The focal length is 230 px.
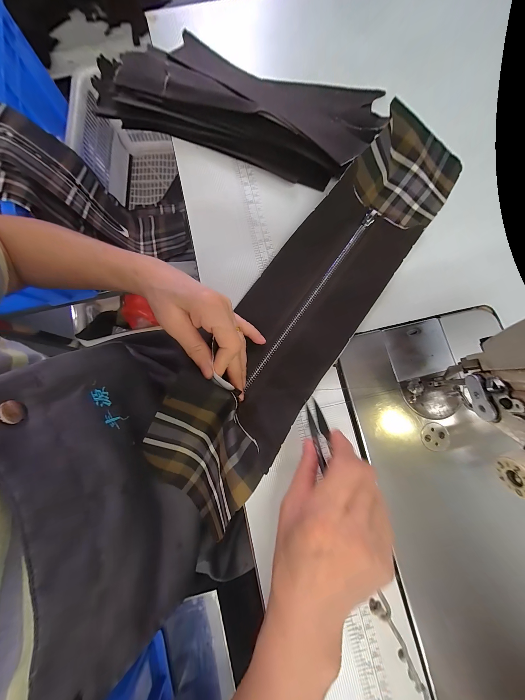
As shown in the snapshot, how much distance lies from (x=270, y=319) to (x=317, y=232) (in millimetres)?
112

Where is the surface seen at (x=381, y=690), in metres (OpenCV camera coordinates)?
(0.098, 0.280, 0.192)

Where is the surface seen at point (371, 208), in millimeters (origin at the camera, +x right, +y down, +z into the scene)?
(127, -166, 273)

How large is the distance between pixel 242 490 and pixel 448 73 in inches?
33.69

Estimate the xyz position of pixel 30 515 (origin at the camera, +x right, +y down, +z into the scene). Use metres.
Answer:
(-0.122, 0.087, 0.123)

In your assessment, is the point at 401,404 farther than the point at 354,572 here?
Yes

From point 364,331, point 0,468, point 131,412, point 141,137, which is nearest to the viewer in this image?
point 0,468

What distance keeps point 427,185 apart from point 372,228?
0.085 metres

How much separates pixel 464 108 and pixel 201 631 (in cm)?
119.7

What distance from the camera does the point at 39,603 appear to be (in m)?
0.116

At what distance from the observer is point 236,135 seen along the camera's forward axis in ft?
0.902

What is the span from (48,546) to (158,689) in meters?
0.500

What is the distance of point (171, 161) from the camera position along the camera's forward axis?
577mm

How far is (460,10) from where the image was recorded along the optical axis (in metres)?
0.416

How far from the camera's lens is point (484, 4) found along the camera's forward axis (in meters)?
0.412

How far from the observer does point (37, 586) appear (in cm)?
11.7

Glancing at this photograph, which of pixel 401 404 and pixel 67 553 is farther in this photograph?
pixel 401 404

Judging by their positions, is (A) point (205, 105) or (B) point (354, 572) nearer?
(B) point (354, 572)

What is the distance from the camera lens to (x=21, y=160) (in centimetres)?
34.7

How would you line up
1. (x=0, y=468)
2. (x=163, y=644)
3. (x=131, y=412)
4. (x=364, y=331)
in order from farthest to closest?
(x=163, y=644) > (x=364, y=331) > (x=131, y=412) > (x=0, y=468)

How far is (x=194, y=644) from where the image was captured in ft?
1.356

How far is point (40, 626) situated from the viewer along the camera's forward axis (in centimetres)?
11.5

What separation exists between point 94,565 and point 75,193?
52.8 centimetres
